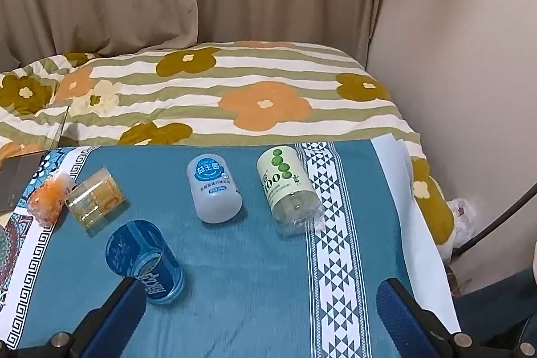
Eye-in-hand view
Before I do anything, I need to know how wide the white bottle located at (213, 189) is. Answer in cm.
The span of the white bottle located at (213, 189) from edge to edge is 5.6 centimeters.
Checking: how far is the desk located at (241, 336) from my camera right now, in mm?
The distance between the lens and the desk located at (241, 336) is 272 millimeters.
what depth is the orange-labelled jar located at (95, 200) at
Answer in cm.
The camera is separated from the orange-labelled jar located at (95, 200) by 32.2 centimeters.
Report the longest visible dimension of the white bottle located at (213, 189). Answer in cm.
The longest measurement of the white bottle located at (213, 189) is around 9.2 centimeters.
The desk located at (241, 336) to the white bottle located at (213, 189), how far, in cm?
The distance from the desk located at (241, 336) to the white bottle located at (213, 189) is 17.1 centimeters.
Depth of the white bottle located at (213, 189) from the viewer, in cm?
Along the camera's viewing axis, the white bottle located at (213, 189) is 31.9 centimeters out.
